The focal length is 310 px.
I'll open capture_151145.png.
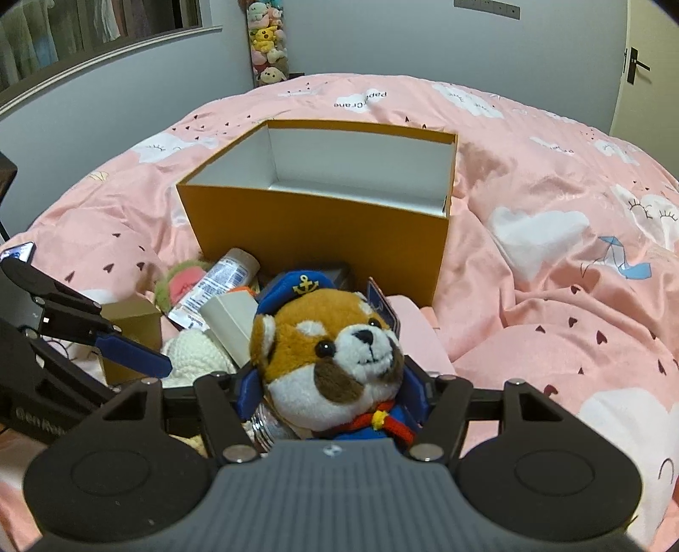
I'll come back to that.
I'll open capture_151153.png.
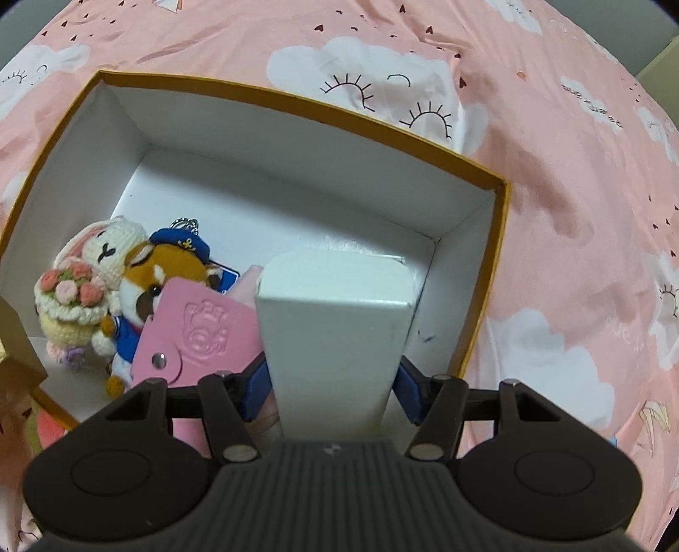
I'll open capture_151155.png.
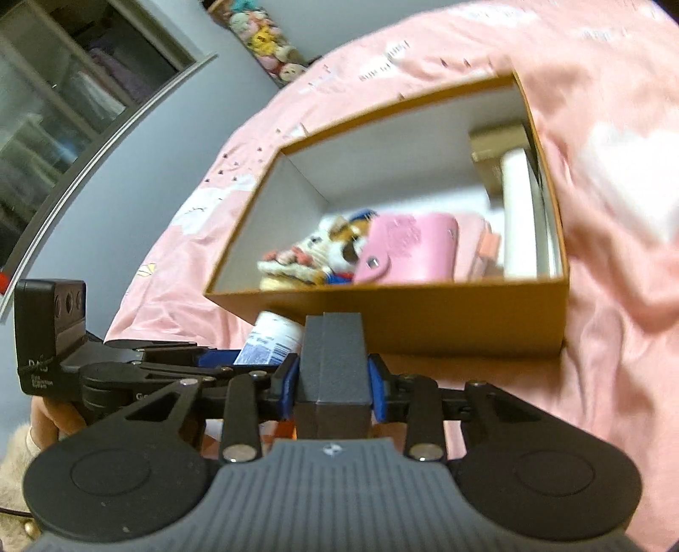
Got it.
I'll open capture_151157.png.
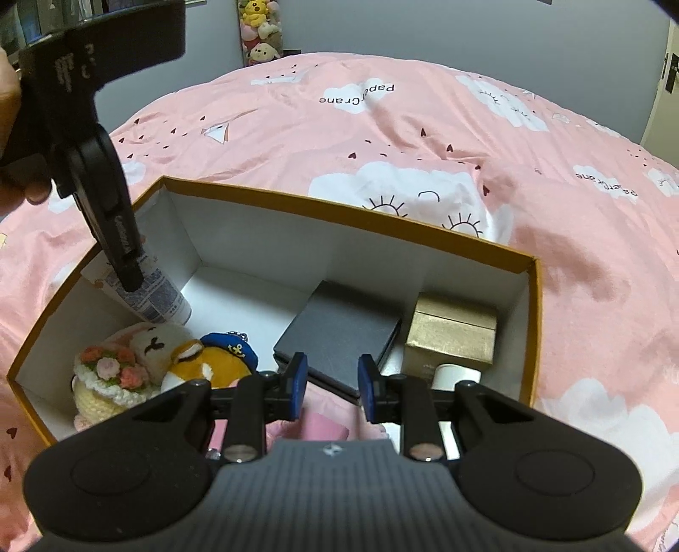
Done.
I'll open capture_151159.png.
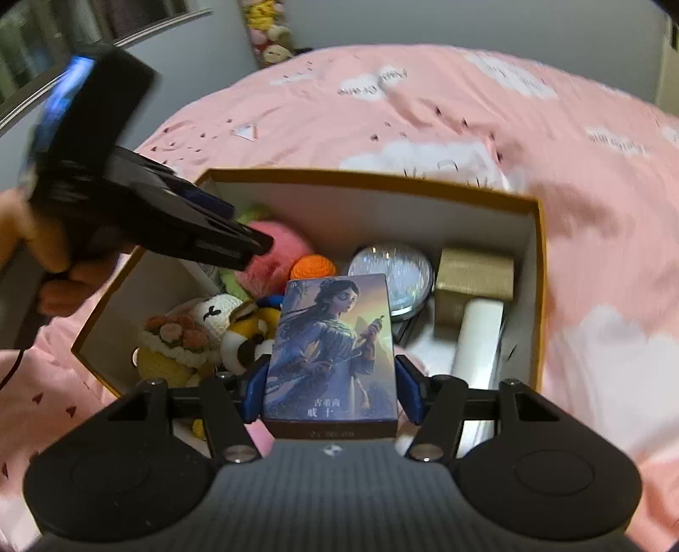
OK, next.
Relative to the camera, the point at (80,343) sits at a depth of 7.3 inches.
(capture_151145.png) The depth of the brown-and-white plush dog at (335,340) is 4.8 inches.
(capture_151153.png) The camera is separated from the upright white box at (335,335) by 3.9 inches.
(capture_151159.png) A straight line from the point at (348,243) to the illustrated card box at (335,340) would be 7.1 inches long.
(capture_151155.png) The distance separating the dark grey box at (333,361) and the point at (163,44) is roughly 94.9 inches.
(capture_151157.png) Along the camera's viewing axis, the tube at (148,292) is 9.0 inches out.
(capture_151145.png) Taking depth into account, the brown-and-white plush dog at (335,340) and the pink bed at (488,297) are 10.0 inches apart.
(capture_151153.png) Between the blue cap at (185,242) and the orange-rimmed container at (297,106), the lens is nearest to the orange-rimmed container.
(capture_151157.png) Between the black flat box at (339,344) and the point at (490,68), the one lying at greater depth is the point at (490,68).
